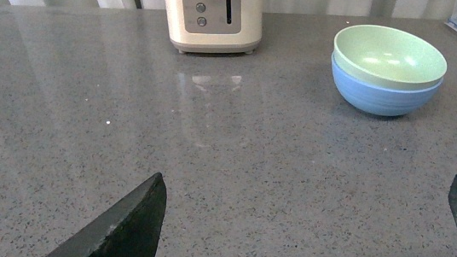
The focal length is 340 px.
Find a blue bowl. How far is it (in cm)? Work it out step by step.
Pixel: (373, 100)
Opposite edges: (334, 80), (428, 100)
Size in the image = sqrt((428 - 334)^2 + (100 - 80)^2) = 96 px
True size ≈ 11.0 cm
Depth = focal length * true size / size in the image = 340 * 11.0 / 96 = 39.0 cm
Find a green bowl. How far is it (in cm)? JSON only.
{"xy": [385, 57], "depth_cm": 47.9}
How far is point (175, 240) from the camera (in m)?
0.263
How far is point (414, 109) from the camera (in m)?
0.398
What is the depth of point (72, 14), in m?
0.719
